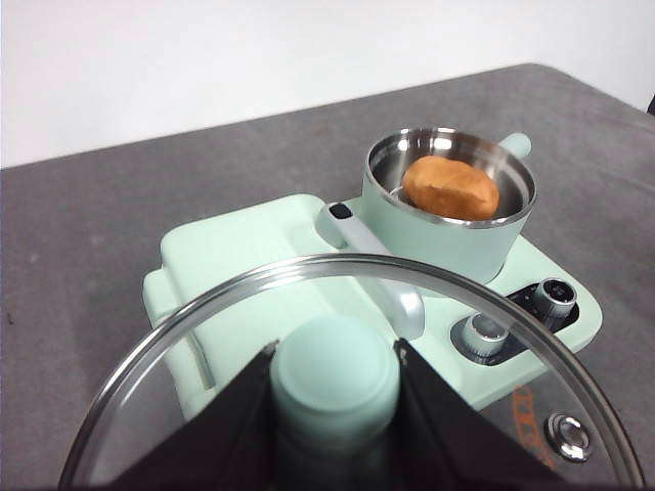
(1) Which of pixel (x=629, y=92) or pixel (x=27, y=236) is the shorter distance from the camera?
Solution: The closer one is pixel (x=27, y=236).
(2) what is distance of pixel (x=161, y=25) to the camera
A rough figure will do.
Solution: Roughly 61 centimetres.
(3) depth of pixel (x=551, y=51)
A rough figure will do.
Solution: Around 104 centimetres.
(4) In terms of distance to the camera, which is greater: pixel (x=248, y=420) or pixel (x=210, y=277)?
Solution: pixel (x=210, y=277)
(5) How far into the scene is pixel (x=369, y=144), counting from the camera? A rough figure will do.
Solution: About 73 centimetres from the camera.
